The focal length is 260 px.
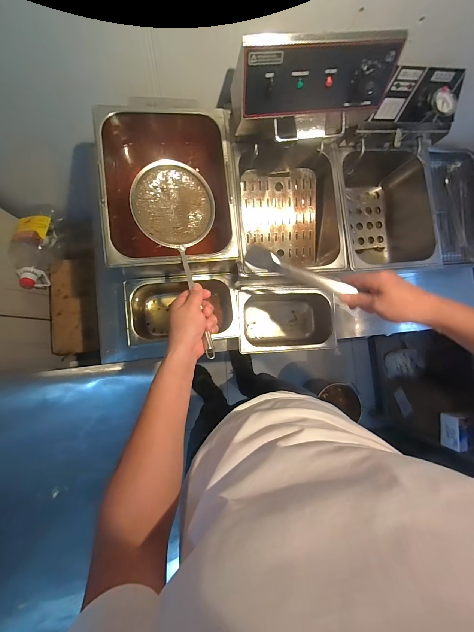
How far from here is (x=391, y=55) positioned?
42.6cm

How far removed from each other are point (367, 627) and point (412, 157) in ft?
3.02

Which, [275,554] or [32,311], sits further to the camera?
[32,311]

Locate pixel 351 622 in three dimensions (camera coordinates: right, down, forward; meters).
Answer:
(0.069, 0.185, 0.160)

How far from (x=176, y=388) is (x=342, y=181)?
627 millimetres

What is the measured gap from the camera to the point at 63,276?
1098 millimetres

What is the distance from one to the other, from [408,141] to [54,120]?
1156 mm

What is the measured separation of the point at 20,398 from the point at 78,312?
0.53m

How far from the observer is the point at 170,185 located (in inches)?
20.78

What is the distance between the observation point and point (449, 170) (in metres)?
0.89

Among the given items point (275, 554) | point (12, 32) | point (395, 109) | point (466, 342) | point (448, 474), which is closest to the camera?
point (275, 554)

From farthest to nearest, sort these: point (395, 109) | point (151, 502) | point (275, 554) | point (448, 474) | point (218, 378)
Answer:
1. point (218, 378)
2. point (395, 109)
3. point (151, 502)
4. point (448, 474)
5. point (275, 554)

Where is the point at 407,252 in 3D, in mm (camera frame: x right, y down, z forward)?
(506, -189, 785)

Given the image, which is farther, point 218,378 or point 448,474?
point 218,378

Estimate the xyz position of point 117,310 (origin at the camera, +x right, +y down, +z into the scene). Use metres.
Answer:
(-0.319, -0.014, 0.706)

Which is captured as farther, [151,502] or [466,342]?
[466,342]

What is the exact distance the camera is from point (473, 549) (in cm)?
17.6

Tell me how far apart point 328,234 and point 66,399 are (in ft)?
2.71

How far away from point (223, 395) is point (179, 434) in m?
1.11

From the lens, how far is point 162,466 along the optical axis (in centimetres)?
35.6

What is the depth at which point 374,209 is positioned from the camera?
2.696 ft

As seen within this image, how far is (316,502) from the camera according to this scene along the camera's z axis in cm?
23.9

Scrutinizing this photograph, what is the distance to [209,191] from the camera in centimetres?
54.4
